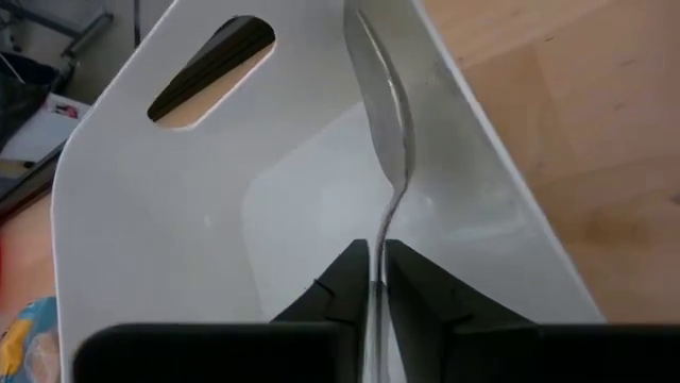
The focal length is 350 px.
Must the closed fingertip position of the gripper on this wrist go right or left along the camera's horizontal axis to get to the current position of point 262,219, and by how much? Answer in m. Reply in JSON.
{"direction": "left", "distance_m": 0.051}

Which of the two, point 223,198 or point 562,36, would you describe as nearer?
point 562,36

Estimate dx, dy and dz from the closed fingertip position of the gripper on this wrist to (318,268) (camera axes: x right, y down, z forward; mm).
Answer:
(-21, 15, 47)

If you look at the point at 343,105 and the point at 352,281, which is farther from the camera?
the point at 343,105

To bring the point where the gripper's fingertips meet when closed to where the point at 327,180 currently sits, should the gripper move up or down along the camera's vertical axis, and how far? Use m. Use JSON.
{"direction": "up", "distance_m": 0.025}

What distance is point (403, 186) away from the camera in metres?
0.137

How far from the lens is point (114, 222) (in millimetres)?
133

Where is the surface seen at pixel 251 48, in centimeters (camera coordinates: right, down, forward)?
(-5.0, -8.1, 19.1)

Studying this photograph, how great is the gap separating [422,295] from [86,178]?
12.8 cm

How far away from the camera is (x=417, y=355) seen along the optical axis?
7.6cm

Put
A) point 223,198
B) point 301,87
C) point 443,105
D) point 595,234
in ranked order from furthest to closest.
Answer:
point 223,198 → point 301,87 → point 443,105 → point 595,234

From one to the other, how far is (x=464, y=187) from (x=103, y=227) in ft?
0.446

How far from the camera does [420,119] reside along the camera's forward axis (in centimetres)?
13.3

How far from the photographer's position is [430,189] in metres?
0.131

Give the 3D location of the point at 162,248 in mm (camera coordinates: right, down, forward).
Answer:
(-77, 23, 147)

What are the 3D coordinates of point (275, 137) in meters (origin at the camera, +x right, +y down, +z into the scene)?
(-0.032, -0.027, 0.168)

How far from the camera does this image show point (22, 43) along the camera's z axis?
322.8 cm

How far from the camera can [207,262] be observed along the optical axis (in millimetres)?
162

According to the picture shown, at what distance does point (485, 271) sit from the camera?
118 millimetres

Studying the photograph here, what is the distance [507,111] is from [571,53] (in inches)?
0.99

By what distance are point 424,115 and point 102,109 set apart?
118 millimetres

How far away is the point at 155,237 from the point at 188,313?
35 mm

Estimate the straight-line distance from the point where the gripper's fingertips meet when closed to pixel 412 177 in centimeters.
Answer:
4.0

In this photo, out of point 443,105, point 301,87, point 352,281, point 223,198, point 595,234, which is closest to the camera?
point 352,281

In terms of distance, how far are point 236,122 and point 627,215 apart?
0.151 m

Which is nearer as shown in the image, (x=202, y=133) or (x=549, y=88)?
(x=549, y=88)

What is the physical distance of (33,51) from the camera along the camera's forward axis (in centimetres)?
306.3
